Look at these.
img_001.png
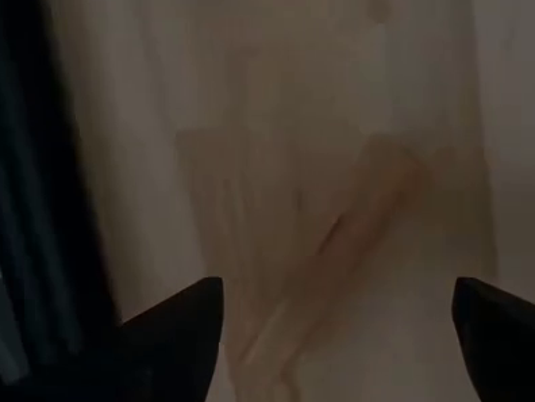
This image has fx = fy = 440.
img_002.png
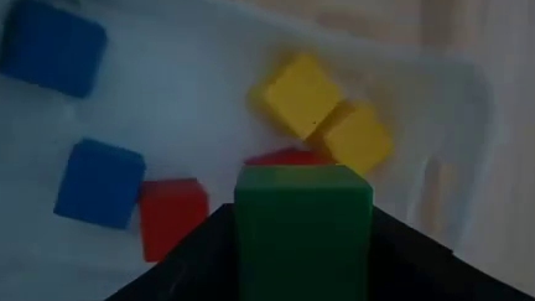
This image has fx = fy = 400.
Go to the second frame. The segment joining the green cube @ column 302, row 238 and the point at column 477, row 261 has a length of 24.6 cm.
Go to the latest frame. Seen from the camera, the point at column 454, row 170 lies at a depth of 26.1 cm.
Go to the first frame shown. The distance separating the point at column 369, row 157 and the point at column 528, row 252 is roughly 5.4 cm.
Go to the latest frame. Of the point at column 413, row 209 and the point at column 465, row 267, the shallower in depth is the point at column 465, row 267.
